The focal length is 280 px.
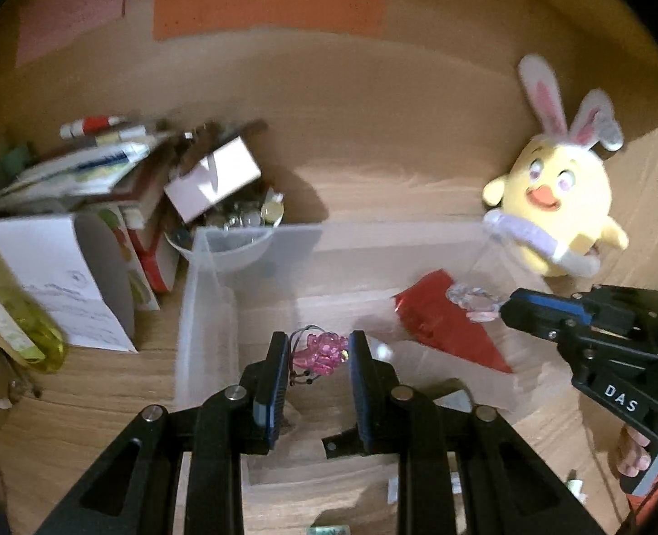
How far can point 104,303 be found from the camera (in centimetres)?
13.6

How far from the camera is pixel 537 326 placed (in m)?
0.124

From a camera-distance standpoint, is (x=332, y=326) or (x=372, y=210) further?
(x=372, y=210)

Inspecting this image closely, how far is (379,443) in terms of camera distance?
0.065 meters

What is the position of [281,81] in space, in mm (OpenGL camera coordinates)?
(-41, 168, -209)

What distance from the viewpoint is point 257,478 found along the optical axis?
0.133 m

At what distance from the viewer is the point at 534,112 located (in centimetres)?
25.8

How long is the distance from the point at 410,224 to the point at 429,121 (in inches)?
5.89

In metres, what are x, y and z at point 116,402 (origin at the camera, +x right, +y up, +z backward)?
(-0.161, -0.103, -0.148)

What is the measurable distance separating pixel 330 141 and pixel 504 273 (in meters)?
0.212

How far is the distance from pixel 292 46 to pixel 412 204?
23.5cm

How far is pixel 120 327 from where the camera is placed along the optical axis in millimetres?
157

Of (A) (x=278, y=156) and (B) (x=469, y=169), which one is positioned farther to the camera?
(B) (x=469, y=169)

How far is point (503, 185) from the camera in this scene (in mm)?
319

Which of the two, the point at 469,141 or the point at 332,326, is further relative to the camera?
the point at 469,141

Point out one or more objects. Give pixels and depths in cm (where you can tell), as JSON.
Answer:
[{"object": "yellow bunny-eared plush", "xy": [555, 213], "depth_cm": 22.8}, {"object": "yellow bottle", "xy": [6, 312]}, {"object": "bowl", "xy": [228, 245], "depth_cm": 18.6}, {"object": "clear plastic bin", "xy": [204, 304]}, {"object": "pink beaded hair tie", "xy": [322, 354]}]

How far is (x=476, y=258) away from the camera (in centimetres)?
25.6

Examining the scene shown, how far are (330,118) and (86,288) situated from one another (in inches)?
9.92
